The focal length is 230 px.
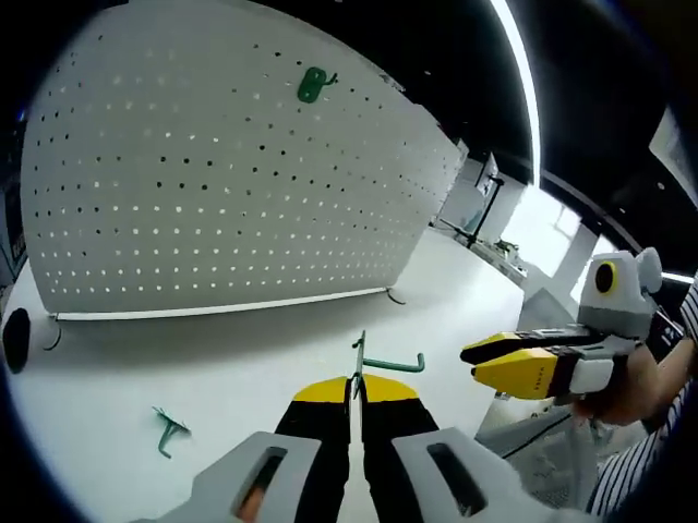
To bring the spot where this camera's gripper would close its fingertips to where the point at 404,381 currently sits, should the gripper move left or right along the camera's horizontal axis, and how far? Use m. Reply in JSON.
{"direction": "right", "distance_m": 0.084}

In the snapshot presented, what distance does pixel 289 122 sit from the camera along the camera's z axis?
20.5cm

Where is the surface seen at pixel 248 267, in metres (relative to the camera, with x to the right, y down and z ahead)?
(-0.137, -0.002, 0.286)

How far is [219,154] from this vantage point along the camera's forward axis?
0.182m

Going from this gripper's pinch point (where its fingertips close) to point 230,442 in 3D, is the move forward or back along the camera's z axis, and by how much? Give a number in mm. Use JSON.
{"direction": "forward", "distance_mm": 29}

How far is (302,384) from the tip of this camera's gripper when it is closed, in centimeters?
17.2

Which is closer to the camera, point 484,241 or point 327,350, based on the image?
point 327,350

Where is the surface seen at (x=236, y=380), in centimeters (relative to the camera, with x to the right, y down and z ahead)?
(-13.2, 12.9, 21.9)

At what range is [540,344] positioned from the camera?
0.122 m

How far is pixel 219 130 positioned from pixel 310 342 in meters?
0.297

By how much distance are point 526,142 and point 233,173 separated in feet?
14.799

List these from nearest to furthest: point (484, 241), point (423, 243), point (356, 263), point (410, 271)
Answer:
point (356, 263) → point (410, 271) → point (423, 243) → point (484, 241)

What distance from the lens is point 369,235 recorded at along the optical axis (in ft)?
1.312

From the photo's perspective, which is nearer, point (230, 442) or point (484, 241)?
point (230, 442)

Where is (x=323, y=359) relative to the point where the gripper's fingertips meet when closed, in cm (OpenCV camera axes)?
(-3.6, 7.7, 18.2)

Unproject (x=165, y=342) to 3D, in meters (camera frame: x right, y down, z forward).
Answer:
(-0.229, 0.091, 0.205)

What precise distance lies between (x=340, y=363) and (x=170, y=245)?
270mm

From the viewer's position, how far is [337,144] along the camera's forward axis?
256mm

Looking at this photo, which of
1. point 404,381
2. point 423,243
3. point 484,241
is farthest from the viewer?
point 484,241

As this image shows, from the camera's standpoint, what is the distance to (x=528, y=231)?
387.6 cm

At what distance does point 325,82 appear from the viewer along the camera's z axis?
19.1cm

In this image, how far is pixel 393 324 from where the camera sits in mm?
447

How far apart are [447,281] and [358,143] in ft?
2.223

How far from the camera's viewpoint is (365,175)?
1.029 ft

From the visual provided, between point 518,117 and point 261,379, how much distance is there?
4028mm

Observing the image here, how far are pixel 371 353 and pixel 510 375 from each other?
27.4cm
